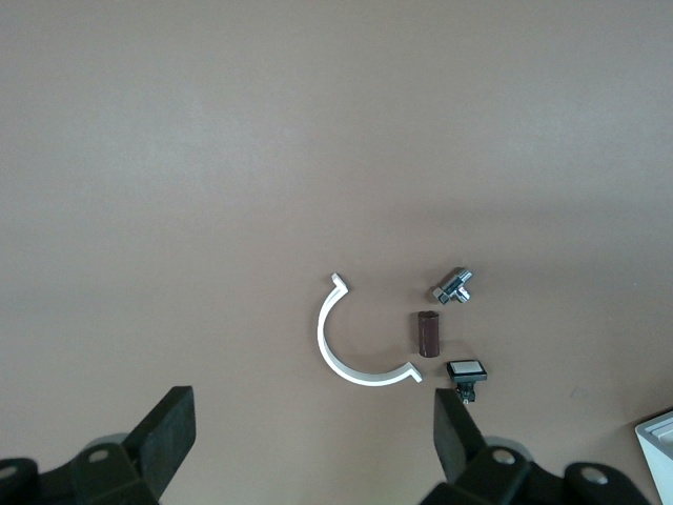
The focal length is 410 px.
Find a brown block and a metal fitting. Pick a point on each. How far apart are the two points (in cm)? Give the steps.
Brown block: pixel (428, 332), depth: about 57.2 cm
Metal fitting: pixel (453, 286), depth: about 56.7 cm
Gap across the image: about 7.4 cm
Depth gap = 57.2 - 56.7 = 0.5 cm
Total distance = sqrt(gap across the image^2 + depth gap^2) = sqrt(7.4^2 + 0.5^2) = 7.4 cm
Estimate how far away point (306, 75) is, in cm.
52.8
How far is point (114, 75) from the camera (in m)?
0.526
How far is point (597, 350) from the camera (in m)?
0.607
